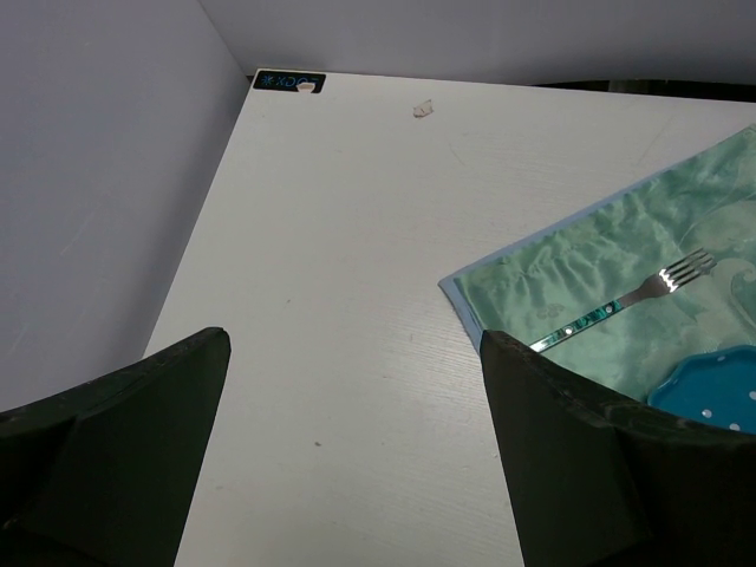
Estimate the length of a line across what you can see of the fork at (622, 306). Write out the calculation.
Actual span ≈ 19.5 cm
Edges: (550, 348), (712, 255)
Apparent span = √((712 − 550)² + (348 − 255)²) = 187 px
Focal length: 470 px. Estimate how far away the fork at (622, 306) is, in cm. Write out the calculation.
Distance = focal length × actual span / apparent span = 470 × 19.5 / 187 = 49.0 cm
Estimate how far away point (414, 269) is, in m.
0.544
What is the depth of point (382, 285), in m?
0.546
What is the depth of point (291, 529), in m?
0.476
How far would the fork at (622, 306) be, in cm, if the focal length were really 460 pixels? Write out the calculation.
Distance = focal length × actual span / apparent span = 460 × 19.5 / 187 = 48.0 cm
